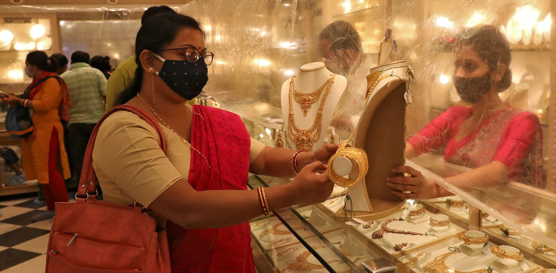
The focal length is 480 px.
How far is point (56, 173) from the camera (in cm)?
354.0
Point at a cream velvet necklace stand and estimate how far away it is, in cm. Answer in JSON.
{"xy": [378, 141], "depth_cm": 132.5}
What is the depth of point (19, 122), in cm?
338.7
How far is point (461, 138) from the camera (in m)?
1.146
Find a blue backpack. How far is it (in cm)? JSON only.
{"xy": [21, 116], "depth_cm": 339.0}
